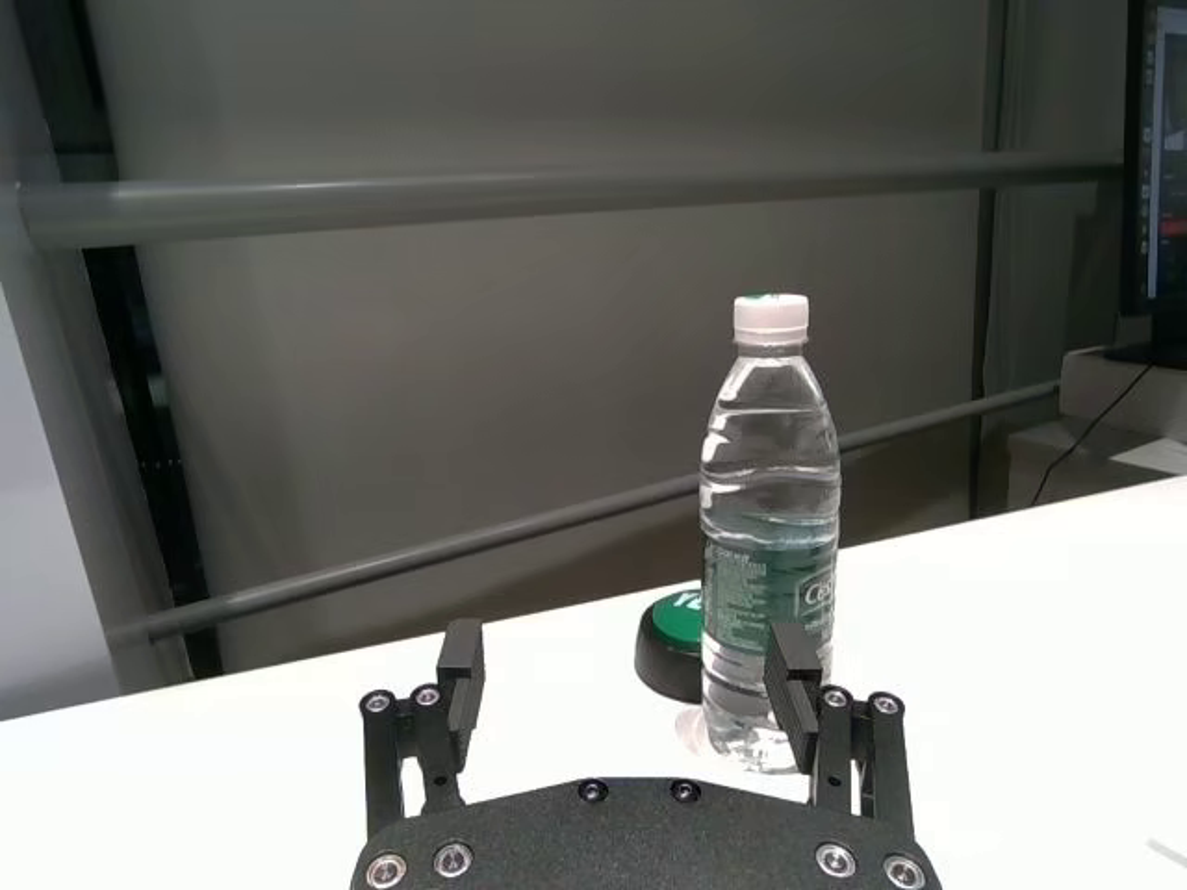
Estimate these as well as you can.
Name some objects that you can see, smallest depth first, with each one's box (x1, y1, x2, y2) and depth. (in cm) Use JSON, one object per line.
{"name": "clear plastic water bottle", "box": [699, 295, 840, 771], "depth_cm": 30.9}
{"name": "green push button", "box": [634, 586, 703, 703], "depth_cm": 41.3}
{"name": "black computer monitor", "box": [1113, 0, 1187, 369], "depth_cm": 83.5}

